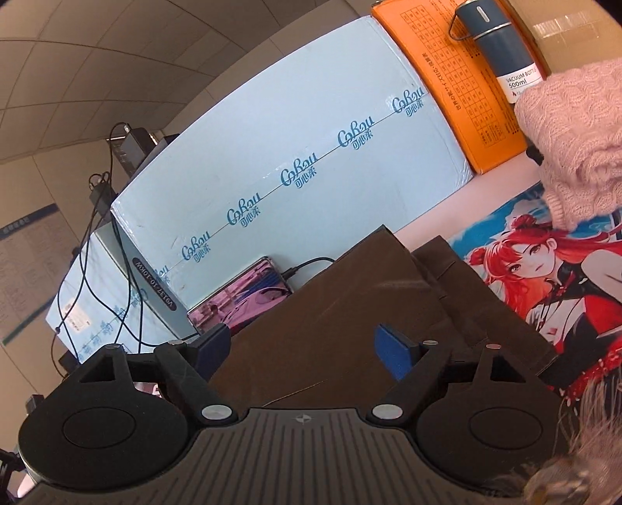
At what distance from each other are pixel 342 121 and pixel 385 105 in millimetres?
61

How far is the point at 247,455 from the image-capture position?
1.74 inches

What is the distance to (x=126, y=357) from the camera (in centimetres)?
7.8

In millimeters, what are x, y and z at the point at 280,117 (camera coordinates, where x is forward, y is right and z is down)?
(323, -25, -171)

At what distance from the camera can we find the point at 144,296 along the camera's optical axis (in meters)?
0.426

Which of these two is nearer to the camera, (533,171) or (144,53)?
(533,171)

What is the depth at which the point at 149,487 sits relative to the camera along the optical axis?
33 millimetres

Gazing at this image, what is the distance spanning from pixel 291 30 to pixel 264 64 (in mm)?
621

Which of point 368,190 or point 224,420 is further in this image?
point 368,190

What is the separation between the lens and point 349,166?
342 mm

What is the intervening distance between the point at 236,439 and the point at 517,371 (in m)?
0.081

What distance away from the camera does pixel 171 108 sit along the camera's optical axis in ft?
10.993

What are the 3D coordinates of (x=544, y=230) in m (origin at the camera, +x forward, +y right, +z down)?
(0.175, 0.199, -0.023)

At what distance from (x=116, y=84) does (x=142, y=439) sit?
10.158 feet

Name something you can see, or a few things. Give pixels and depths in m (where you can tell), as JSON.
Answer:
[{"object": "orange box", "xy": [459, 86], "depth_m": 0.295}, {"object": "brown garment", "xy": [350, 311]}, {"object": "dark blue vacuum bottle", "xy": [502, 51], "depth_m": 0.212}, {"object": "phone", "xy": [241, 291], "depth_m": 0.384}]

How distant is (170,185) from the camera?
1.150ft

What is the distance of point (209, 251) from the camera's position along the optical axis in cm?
37.8

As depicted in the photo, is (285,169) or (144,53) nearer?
(285,169)
